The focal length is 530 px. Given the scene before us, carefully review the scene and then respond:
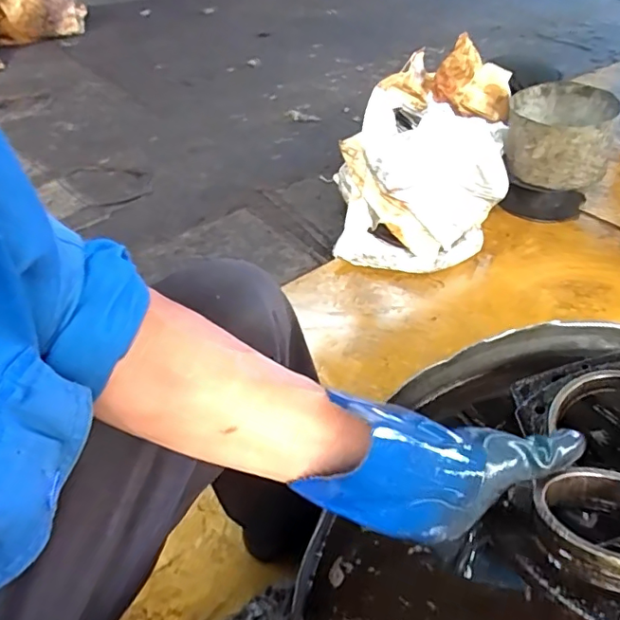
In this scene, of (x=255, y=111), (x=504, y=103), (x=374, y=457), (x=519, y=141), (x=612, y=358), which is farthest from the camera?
(x=255, y=111)

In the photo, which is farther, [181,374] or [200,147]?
[200,147]

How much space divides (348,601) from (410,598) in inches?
1.96

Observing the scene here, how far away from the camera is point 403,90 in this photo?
4.842 ft

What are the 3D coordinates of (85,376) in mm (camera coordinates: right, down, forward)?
(-134, 39, 353)

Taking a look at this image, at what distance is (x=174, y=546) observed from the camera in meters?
0.90

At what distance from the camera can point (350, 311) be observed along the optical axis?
4.128 ft

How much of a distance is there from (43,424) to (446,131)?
1.32 metres

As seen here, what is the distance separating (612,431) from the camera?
52.9 centimetres

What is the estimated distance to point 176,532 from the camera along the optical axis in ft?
2.99

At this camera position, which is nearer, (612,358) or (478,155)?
(612,358)

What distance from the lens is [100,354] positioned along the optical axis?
36.2 centimetres

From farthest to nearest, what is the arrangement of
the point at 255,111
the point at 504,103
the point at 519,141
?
1. the point at 255,111
2. the point at 504,103
3. the point at 519,141

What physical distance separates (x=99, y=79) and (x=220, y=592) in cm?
212.9

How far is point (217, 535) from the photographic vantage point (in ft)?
2.97

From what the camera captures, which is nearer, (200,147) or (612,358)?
(612,358)

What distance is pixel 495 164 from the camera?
1.40 meters

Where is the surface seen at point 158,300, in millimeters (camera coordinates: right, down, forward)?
(-109, -9, 414)

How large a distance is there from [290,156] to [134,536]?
5.084ft

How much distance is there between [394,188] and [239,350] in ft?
3.34

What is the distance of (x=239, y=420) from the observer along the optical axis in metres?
0.39

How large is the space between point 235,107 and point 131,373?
1.89m

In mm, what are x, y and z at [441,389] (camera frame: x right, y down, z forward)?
(147, 86, 584)
